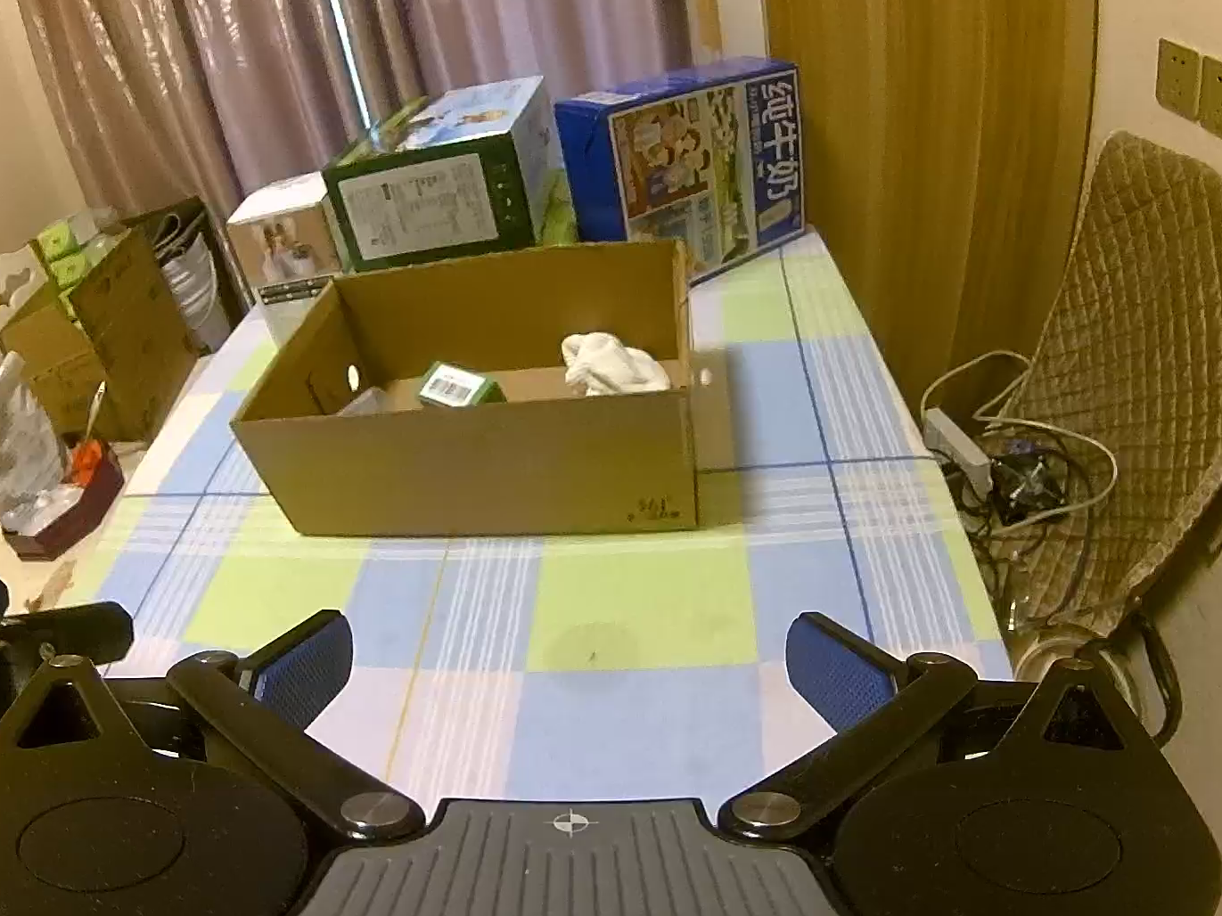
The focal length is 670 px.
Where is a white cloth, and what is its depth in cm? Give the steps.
Pixel: (598, 361)
Endpoints: (566, 365), (654, 360)
Span in the image = sqrt((654 - 566)^2 + (365 - 360)^2) = 88 px
Physical span ≈ 8.1 cm
Depth = focal length * physical span / span in the image = 670 * 8.1 / 88 = 61.7 cm
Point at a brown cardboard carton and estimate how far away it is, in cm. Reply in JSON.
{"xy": [538, 462], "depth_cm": 44.4}
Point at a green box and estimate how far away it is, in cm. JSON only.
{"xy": [455, 175], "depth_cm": 59.5}
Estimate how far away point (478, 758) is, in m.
0.372
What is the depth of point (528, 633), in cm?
43.8
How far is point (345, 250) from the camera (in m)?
0.708
